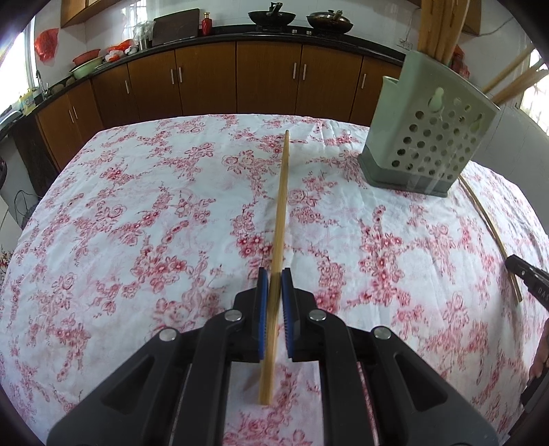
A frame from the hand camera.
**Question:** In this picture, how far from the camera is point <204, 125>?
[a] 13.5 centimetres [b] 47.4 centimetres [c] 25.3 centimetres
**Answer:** [c] 25.3 centimetres

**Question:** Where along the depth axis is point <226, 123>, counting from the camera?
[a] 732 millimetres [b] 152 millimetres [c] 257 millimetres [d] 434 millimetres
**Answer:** [c] 257 millimetres

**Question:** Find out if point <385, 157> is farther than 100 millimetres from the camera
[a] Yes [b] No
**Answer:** [a] Yes

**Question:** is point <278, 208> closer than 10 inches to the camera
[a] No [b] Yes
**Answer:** [b] Yes

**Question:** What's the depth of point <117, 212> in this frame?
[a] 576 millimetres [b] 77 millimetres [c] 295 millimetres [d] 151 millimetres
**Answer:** [d] 151 millimetres

